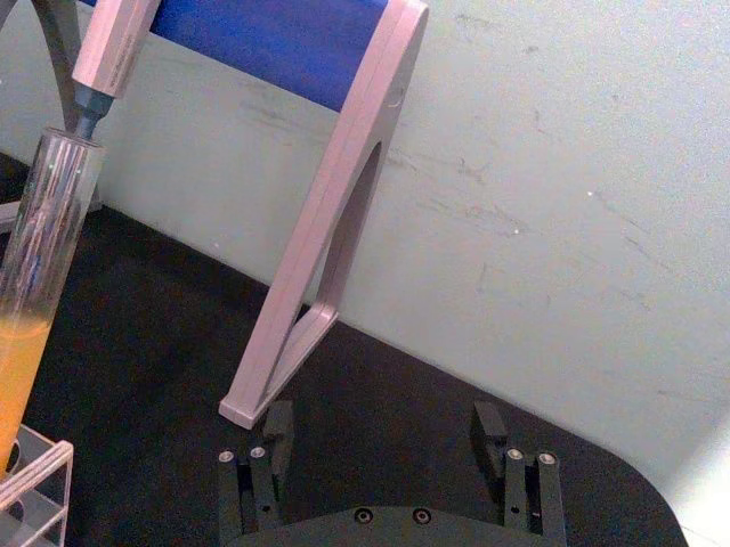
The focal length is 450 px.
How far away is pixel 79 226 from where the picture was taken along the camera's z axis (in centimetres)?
15.2

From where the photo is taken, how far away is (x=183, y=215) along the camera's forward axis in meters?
0.471

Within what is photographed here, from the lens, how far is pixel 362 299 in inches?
17.40

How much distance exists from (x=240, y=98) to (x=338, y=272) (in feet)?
0.611

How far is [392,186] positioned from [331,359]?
16.2 cm

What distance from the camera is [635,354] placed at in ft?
1.273

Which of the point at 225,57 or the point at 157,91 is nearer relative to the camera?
the point at 225,57

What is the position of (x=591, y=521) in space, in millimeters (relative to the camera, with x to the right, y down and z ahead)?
(172, 185, 333)

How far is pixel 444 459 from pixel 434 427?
0.102ft

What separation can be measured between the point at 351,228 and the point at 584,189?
0.188 metres

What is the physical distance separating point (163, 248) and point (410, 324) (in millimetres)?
258

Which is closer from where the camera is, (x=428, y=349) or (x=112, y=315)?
(x=112, y=315)

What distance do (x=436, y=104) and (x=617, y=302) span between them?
0.226 m

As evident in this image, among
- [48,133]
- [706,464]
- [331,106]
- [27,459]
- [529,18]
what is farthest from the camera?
[706,464]

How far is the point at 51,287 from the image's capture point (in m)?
0.153

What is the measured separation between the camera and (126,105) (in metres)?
0.447

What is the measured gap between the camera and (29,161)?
507 mm

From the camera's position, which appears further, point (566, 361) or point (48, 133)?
point (566, 361)

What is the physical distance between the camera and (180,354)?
0.336 m

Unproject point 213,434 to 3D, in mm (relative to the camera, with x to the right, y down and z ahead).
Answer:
(-95, 103, 286)

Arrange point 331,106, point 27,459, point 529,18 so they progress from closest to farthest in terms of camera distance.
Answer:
point 27,459 < point 331,106 < point 529,18

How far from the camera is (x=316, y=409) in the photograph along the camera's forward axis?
0.336m

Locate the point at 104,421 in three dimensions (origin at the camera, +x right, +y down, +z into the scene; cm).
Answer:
(-15.5, 8.9, 26.9)
